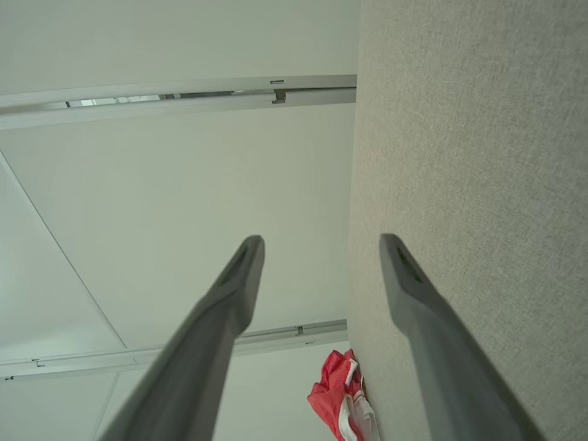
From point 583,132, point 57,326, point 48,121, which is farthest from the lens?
point 57,326

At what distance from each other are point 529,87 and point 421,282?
0.451ft

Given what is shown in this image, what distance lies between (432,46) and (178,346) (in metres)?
0.261

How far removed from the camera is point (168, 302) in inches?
47.53

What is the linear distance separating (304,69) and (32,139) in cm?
75.1

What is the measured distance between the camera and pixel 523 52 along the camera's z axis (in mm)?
147

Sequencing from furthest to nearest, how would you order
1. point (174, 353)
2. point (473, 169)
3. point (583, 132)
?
1. point (473, 169)
2. point (583, 132)
3. point (174, 353)

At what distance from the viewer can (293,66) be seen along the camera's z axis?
760 millimetres

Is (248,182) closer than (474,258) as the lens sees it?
No

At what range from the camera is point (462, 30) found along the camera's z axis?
188 mm

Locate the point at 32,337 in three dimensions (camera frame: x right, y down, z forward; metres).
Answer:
(-1.064, 0.477, 1.252)

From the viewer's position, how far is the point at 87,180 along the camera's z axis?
35.58 inches

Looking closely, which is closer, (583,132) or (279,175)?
(583,132)

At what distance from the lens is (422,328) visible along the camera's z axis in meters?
0.075

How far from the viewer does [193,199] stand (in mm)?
967

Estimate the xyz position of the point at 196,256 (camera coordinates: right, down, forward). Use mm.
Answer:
(-343, 128, 1094)

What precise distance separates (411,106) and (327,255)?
2.945 ft

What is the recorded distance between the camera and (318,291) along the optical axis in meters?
1.243

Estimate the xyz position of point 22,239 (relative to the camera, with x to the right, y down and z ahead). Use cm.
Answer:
(-86.9, 6.2, 99.1)

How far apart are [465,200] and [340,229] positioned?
862 mm

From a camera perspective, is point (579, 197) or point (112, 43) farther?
point (112, 43)

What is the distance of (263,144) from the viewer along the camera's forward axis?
34.66 inches

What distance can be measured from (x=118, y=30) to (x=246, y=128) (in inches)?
14.11
